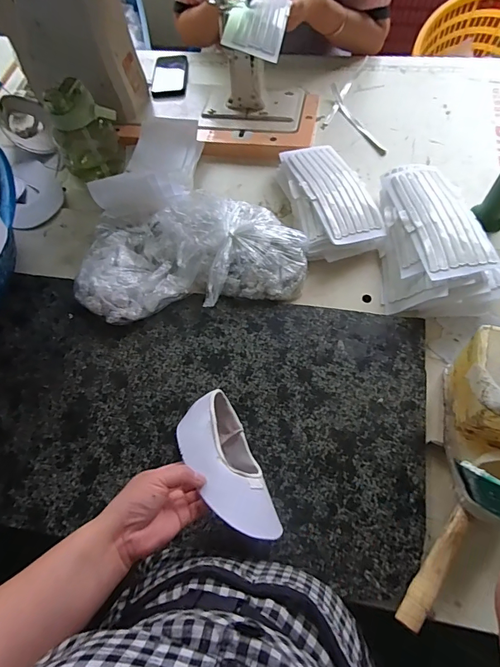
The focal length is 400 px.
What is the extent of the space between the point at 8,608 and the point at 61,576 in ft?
0.145

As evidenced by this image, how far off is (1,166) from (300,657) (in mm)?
726

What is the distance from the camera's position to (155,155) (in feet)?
2.550

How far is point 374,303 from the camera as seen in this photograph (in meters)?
0.648

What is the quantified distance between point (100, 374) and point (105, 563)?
304 millimetres

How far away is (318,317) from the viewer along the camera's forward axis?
0.627 metres

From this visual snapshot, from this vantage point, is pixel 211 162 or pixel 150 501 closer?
pixel 150 501

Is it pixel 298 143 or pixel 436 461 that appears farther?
pixel 298 143

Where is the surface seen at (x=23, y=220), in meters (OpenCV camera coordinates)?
(-0.419, -0.209, 0.742)

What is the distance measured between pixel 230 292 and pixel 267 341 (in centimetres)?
10.1

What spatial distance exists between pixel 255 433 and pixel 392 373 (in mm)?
214

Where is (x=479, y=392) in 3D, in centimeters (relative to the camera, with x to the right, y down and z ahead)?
(25.9, 6.7, 45.4)

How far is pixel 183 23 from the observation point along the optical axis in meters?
0.950

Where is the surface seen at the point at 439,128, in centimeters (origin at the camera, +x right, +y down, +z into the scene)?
(38.3, -41.5, 81.3)

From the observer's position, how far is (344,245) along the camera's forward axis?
649mm

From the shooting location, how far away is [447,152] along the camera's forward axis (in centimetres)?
78.6

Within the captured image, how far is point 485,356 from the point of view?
0.473 meters

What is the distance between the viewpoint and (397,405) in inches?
22.09

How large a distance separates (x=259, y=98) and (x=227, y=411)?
652 millimetres

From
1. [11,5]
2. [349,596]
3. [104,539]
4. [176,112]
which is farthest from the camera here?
[176,112]

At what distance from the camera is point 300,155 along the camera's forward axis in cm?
74.9

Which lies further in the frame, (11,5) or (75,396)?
(11,5)

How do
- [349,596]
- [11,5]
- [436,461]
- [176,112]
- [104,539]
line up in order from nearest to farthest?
[104,539] → [349,596] → [436,461] → [11,5] → [176,112]
